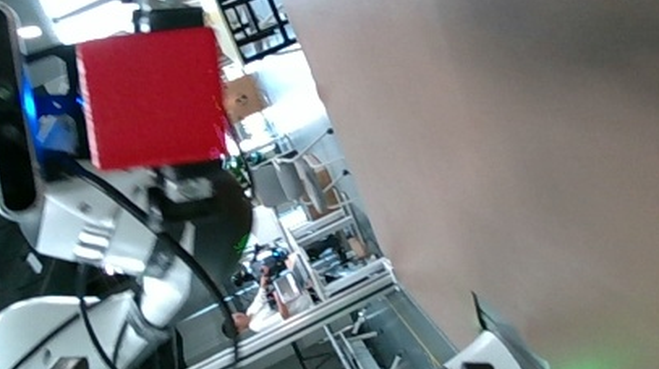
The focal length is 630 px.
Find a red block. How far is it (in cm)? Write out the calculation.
Position in the image: (159, 65)
Opposite edges: (85, 106), (220, 92)
Apparent span = √((220 - 85)² + (106 - 92)²) = 136 px
Actual span ≈ 6.4 cm
Depth = focal length · actual span / apparent span = 630 · 6.4 / 136 = 29.6 cm
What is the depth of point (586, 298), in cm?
57.7
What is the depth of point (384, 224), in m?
1.30
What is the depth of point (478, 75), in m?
0.59
